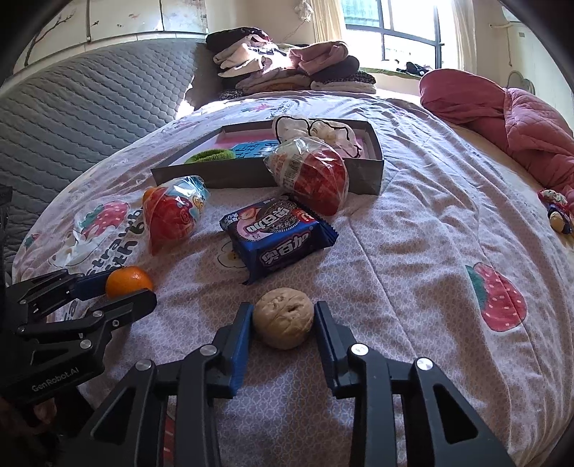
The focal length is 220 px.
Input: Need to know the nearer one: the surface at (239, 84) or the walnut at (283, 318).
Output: Going with the walnut at (283, 318).
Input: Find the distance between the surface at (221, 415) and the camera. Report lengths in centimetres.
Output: The camera is 8.3 centimetres from the surface at (221, 415).
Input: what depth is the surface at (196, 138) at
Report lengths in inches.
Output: The depth is 17.5 inches.
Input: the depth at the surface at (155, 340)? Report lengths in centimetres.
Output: Estimated at 11.3 centimetres.
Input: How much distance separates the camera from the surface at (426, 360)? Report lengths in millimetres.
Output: Approximately 64 millimetres.
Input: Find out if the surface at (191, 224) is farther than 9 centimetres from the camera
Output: Yes
